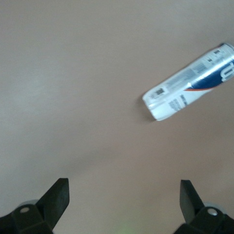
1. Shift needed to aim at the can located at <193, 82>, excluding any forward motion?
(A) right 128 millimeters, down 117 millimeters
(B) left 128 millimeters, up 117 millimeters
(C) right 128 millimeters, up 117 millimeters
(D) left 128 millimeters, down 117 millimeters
C
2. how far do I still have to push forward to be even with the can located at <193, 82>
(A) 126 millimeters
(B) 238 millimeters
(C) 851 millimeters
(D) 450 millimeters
B
